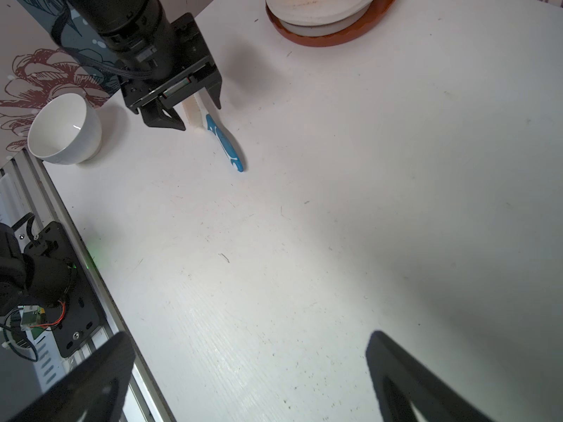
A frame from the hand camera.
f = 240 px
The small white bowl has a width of 12.5 centimeters.
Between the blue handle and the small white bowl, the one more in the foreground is the blue handle.
